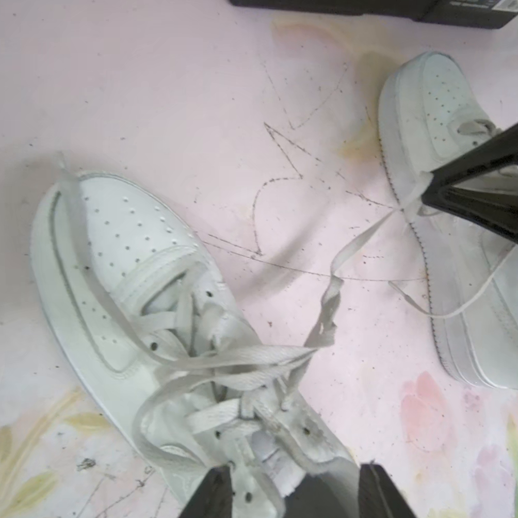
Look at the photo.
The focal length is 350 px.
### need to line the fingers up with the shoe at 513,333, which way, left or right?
right

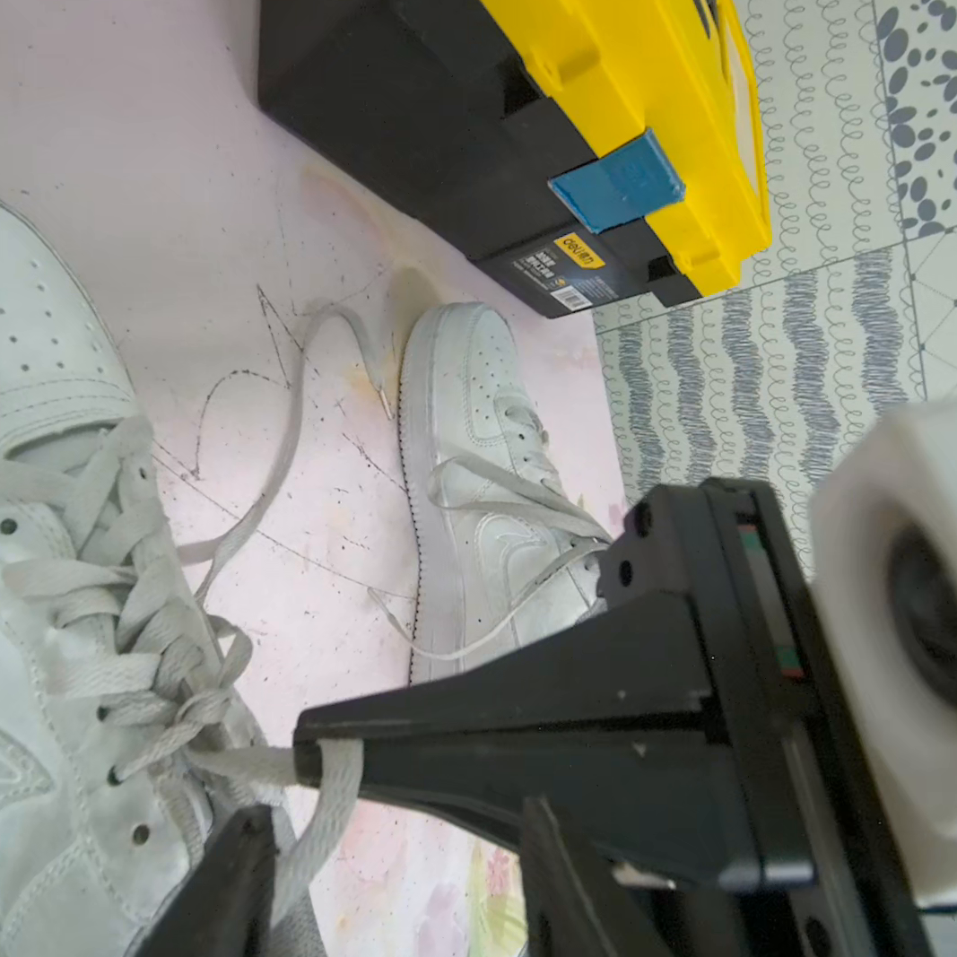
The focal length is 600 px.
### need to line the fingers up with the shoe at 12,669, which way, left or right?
left

